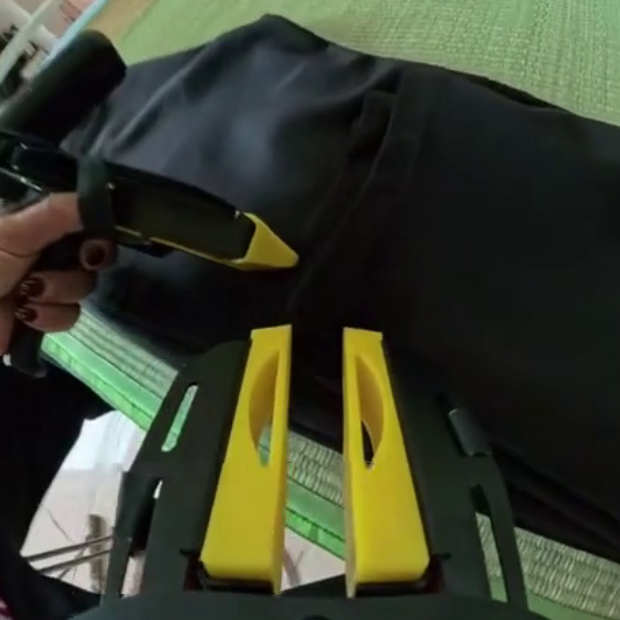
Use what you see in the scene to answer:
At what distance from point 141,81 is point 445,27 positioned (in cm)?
34.7

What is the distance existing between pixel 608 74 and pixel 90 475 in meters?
1.371

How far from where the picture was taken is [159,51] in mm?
456

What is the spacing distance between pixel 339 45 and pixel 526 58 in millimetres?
166

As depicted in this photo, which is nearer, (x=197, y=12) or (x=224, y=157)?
(x=224, y=157)

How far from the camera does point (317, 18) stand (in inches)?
13.74

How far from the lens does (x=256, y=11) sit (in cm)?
39.7

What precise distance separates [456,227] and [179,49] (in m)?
0.455

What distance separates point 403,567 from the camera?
0.185ft

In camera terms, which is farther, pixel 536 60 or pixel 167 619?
pixel 536 60

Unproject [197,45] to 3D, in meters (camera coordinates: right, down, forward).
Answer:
(-0.145, -0.340, 0.422)

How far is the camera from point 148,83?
39.5cm

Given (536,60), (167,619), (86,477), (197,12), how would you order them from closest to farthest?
(167,619) → (536,60) → (197,12) → (86,477)

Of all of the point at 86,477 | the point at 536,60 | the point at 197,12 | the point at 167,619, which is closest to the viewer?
the point at 167,619

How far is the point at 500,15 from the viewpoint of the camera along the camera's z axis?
0.879ft

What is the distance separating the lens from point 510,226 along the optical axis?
0.191 metres

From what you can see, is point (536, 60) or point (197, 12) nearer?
point (536, 60)

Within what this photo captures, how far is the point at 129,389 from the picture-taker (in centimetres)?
28.3

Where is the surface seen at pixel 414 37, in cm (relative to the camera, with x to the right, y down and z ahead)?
(9.1, -24.7, 29.4)

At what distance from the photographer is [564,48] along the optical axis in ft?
0.776

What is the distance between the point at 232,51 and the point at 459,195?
284mm

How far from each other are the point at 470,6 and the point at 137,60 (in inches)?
17.80

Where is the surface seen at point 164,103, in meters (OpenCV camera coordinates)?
(-0.154, -0.220, 0.362)
